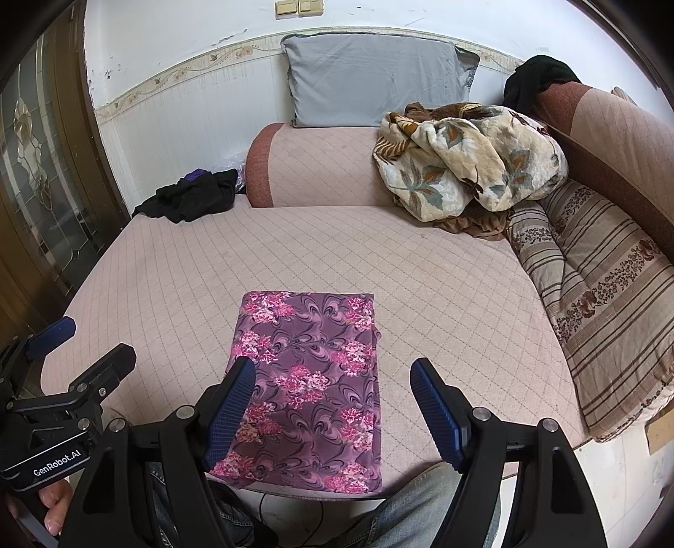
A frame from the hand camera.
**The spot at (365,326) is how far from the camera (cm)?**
The camera is 37.7 centimeters from the spot at (365,326).

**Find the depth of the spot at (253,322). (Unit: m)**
Estimated at 0.371 meters.

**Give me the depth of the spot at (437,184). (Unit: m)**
I'd estimate 0.555 meters.

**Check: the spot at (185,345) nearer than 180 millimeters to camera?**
no

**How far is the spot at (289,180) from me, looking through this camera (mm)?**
It's 709 millimeters away.

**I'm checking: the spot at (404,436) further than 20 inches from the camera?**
no

